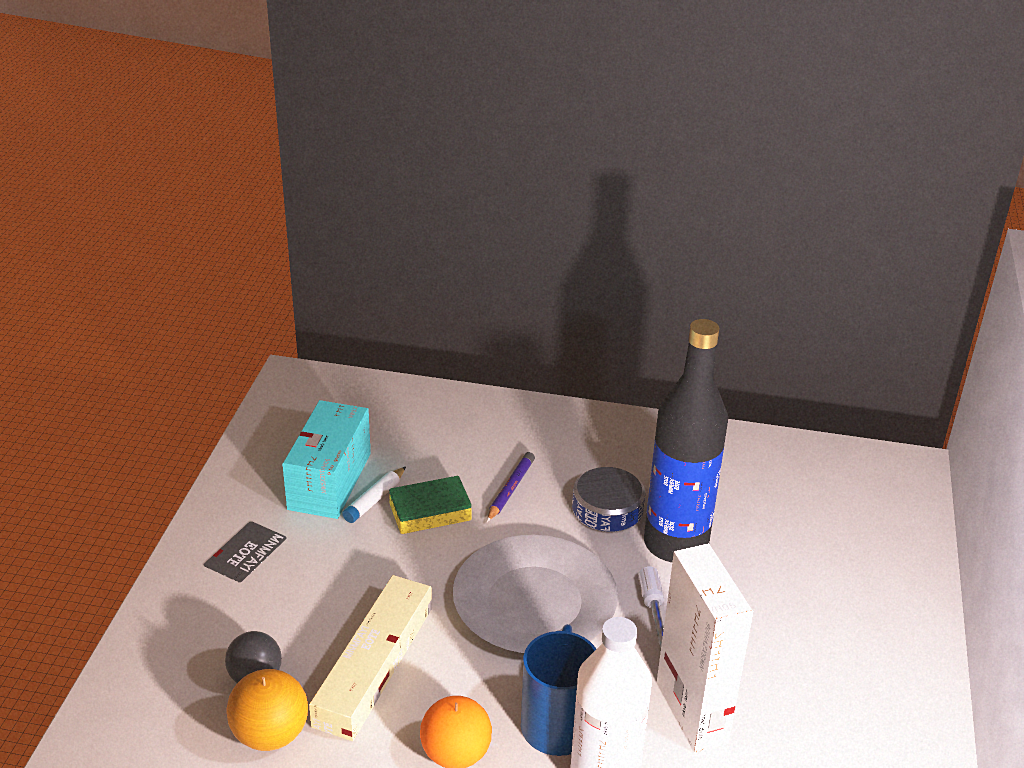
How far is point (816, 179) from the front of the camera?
168.1cm

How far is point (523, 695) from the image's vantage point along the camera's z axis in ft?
4.316

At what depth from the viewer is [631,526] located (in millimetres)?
1586

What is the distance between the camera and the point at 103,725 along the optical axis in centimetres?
134.3

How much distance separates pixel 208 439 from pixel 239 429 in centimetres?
103.5

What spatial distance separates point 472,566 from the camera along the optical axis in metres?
1.514

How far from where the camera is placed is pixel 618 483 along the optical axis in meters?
1.602

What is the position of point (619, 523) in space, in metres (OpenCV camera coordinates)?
(0.125, 0.162, 1.573)

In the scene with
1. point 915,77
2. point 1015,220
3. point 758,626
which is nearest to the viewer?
point 758,626

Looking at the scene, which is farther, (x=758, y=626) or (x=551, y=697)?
(x=758, y=626)

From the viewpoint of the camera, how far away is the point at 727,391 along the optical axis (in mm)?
1896

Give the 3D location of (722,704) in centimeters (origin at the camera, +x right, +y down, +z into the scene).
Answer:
(20.2, 30.8, 130.0)

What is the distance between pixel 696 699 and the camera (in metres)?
1.302

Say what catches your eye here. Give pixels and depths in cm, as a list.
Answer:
- sponge (430, 504): 157.7 cm
- marker (372, 495): 160.1 cm

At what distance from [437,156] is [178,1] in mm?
2763

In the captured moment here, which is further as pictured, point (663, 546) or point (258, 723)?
point (663, 546)

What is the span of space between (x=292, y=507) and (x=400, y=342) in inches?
16.88

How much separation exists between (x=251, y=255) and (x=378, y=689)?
2.074 m
